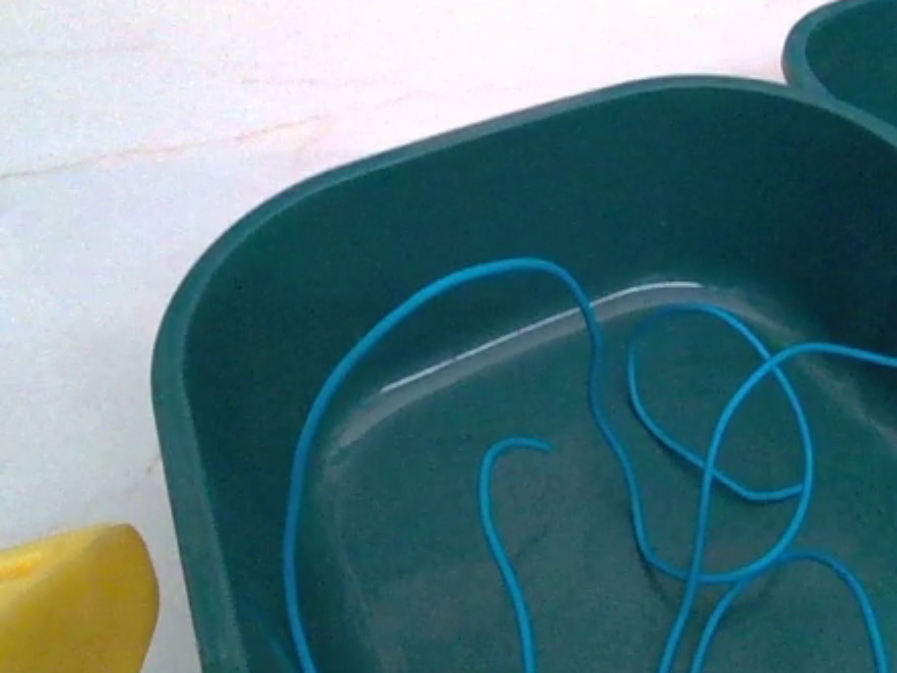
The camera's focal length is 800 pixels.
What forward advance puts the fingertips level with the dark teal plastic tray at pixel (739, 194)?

118 millimeters

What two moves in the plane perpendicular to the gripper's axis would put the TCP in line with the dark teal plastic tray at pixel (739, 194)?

right 47 millimeters and up 2 millimeters

